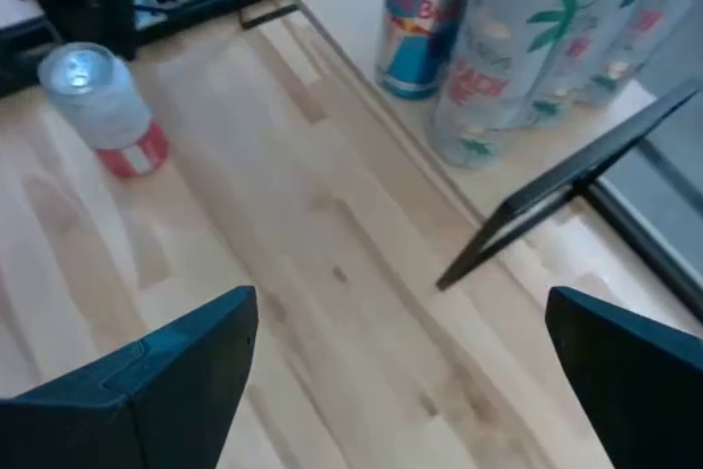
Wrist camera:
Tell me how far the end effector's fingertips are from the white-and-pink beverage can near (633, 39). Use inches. 10.9in.
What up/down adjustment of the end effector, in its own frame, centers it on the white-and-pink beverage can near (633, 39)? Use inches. Up 3.1in.
